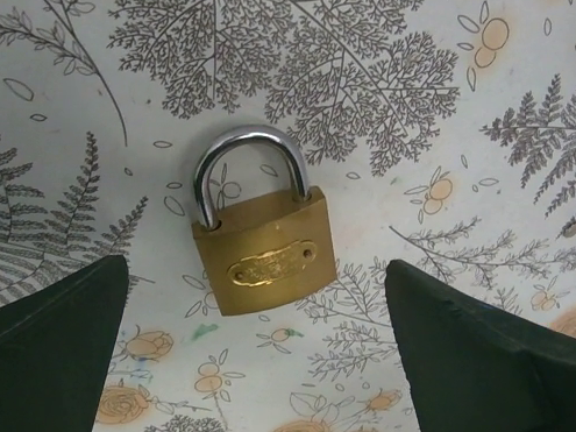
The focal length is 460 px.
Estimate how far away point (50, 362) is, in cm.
9.8
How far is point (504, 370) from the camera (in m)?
0.076
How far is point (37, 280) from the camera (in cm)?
16.4
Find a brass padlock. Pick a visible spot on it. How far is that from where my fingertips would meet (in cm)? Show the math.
Where the fingertips would meet: pixel (254, 270), depth ≈ 14.9 cm
Brass padlock: pixel (265, 252), depth ≈ 15.8 cm
Forward = object depth - fingertip depth = 15.8 - 14.9 = 0.9 cm
Right of the fingertips ≈ 0.4 cm
Down from the fingertips ≈ -0.5 cm
Straight-line distance = √(forward² + right² + down²) = √(0.9² + 0.4² + (-0.5)²) = 1.1 cm
